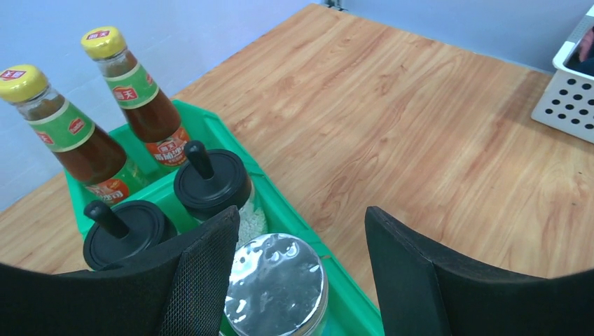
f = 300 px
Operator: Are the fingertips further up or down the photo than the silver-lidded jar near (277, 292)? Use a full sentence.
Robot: In the photo, the fingertips appear further up.
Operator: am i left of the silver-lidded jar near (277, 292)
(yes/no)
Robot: no
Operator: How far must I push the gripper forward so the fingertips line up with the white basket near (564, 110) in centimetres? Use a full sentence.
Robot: Measured along the approach axis, the fingertips are short of the white basket by 22.1 centimeters.
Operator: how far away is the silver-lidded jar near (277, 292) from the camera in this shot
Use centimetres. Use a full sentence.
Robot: From where the picture was taken, the silver-lidded jar near (277, 292) is about 15.5 centimeters away.
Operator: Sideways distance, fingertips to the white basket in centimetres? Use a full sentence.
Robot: I need to move sideways to line up with the white basket, and the move is 32.2 centimeters right.
